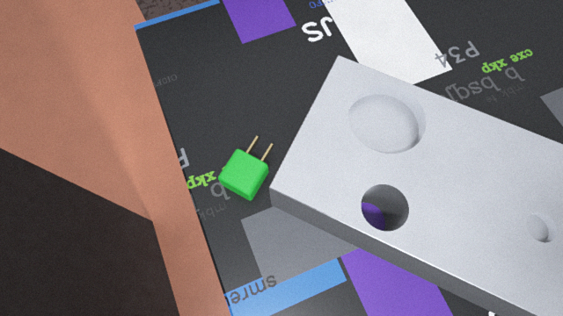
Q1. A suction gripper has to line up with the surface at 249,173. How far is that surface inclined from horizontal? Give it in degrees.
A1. 0

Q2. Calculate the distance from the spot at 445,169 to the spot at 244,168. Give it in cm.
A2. 13.0

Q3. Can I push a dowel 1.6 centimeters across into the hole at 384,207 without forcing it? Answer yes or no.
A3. Yes.

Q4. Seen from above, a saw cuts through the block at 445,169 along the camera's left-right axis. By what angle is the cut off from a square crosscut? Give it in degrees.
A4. 64

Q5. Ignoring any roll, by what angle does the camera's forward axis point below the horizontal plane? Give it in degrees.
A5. 70

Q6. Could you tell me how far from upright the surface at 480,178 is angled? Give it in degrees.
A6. 90

